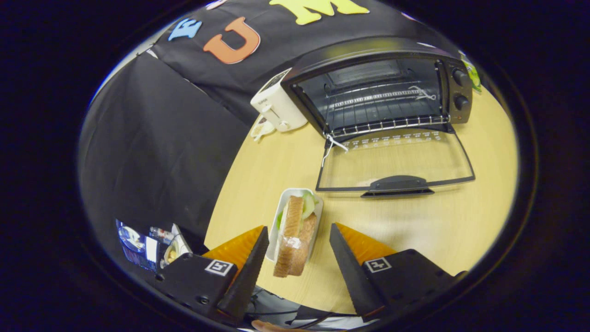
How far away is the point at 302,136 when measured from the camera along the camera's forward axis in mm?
416

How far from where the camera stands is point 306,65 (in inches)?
7.36

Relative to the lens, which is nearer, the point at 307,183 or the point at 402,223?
the point at 402,223

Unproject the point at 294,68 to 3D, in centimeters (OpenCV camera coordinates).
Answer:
(-0.7, -21.5, 21.0)

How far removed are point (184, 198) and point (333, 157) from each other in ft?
2.63

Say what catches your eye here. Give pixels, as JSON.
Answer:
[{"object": "open toaster oven", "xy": [382, 92]}, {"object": "sandwich", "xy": [295, 237]}]

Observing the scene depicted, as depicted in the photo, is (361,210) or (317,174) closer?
(361,210)

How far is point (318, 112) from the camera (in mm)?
258

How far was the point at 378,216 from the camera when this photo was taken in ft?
0.67

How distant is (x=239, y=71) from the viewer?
1.806 feet

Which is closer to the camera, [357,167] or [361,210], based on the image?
[361,210]

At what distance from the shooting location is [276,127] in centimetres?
45.0

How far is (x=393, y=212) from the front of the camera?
0.19 m

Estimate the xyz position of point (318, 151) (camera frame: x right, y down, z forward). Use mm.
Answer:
(46, -55, 353)

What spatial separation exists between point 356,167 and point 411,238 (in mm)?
177

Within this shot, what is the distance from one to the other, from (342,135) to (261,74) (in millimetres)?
600

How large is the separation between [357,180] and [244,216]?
0.993ft

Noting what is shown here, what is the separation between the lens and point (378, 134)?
10.85 inches
